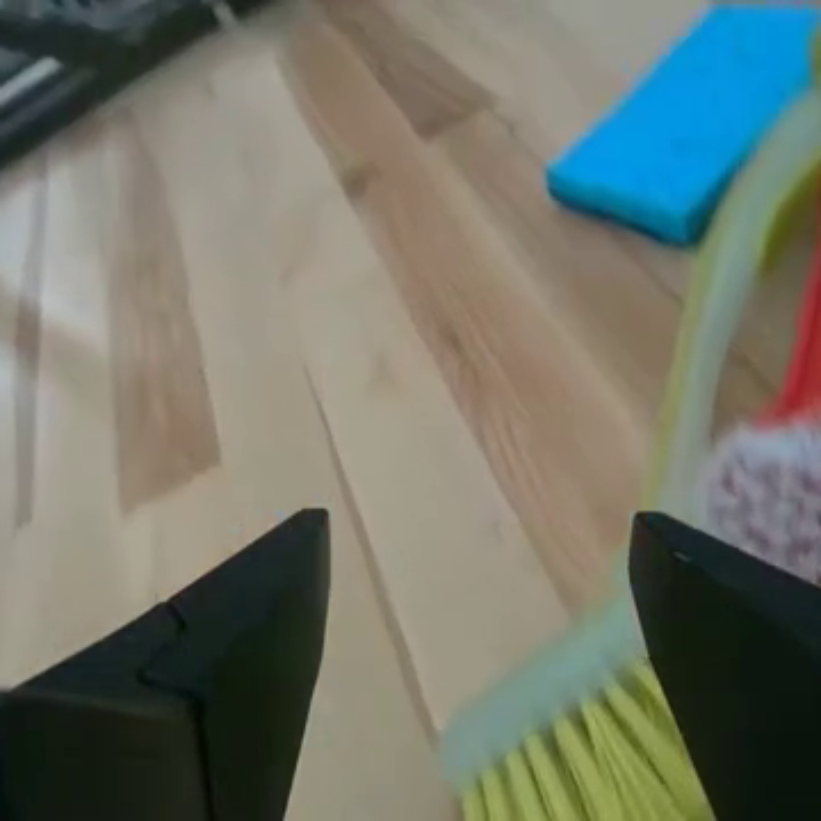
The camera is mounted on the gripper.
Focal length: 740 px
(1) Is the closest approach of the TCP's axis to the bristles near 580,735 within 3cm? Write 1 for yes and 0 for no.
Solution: 0
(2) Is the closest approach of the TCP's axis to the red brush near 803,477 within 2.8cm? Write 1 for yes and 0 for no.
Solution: 0
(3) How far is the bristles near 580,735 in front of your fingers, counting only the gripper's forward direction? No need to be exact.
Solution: The bristles near 580,735: 0.02m.
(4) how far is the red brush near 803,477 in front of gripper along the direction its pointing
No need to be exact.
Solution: About 0.04m, forward only.
